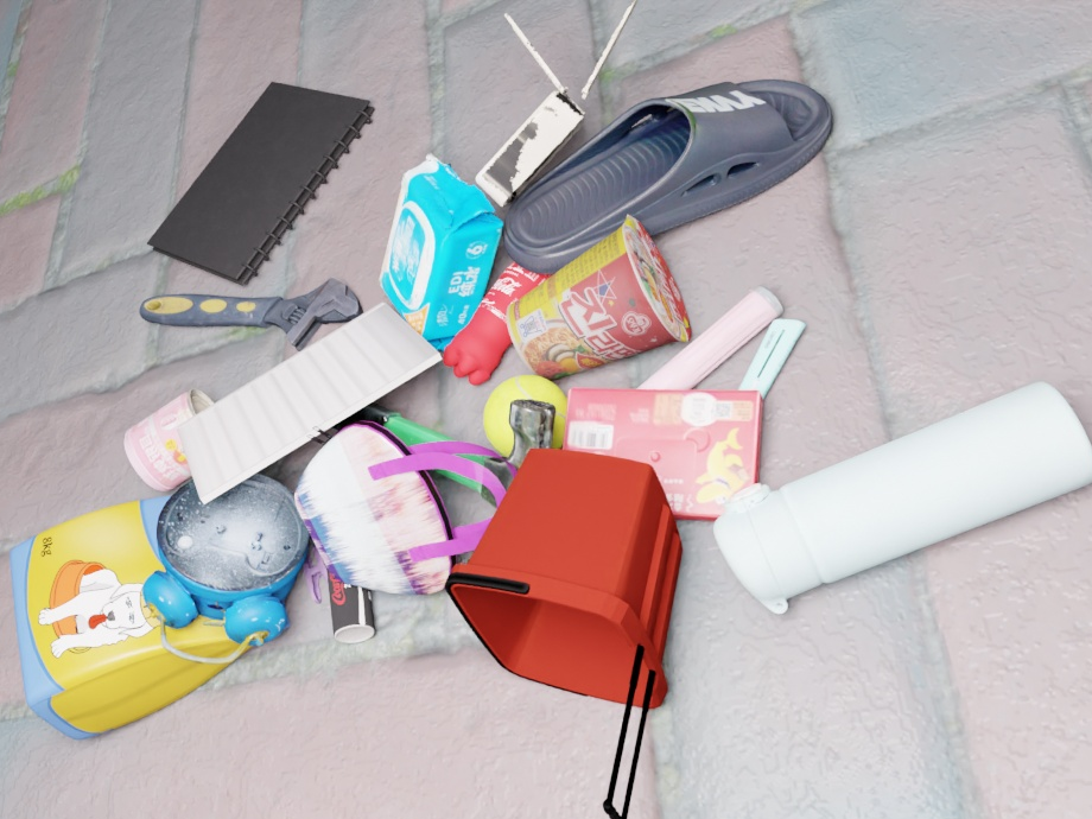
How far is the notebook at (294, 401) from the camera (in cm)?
88.0
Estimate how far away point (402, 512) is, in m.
0.738
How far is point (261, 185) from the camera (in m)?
1.122
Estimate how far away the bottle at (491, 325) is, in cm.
88.3
